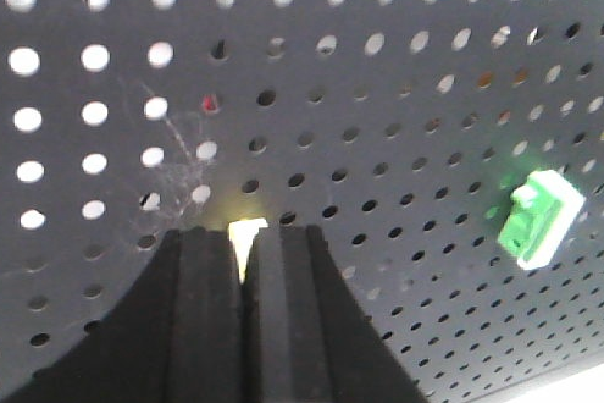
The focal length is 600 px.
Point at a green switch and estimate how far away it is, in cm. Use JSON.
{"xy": [536, 219], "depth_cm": 23.6}
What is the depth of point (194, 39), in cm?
15.6
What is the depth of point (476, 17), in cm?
18.5
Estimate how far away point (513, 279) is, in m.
0.29
